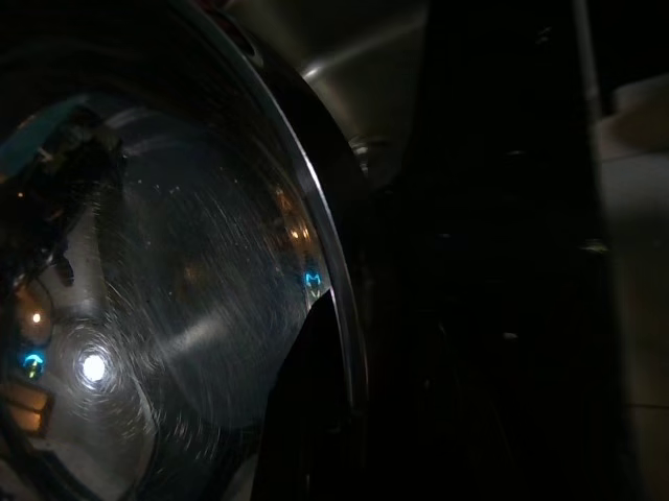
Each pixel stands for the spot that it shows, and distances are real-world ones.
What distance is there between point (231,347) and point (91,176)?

Around 78 mm.

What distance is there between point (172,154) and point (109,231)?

Around 41 mm.

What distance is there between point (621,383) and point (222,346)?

Around 113 mm.

